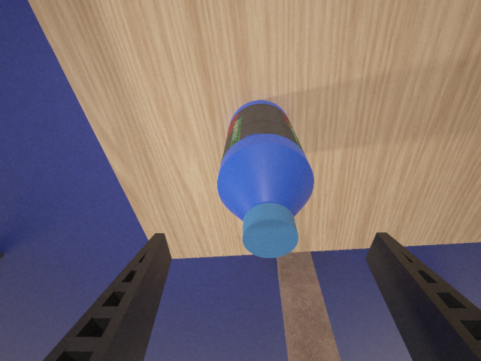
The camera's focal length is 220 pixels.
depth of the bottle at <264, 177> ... 13.3 cm.
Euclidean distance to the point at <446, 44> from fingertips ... 25.5 cm.
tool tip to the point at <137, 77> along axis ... 17.7 cm.
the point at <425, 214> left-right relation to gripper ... Right.
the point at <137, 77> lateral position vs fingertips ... Left by 12.2 cm.
